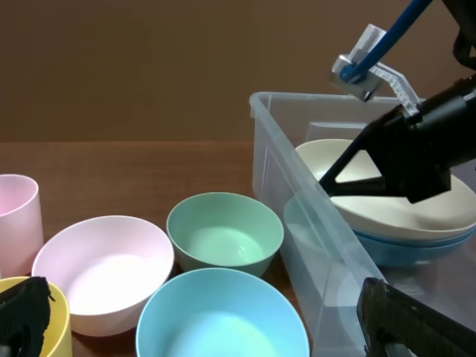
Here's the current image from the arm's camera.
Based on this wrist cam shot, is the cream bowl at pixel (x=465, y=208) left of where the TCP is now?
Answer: no
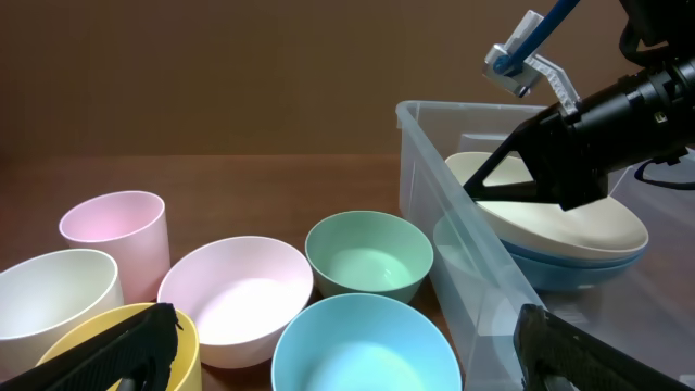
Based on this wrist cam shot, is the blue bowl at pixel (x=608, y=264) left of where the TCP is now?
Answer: no
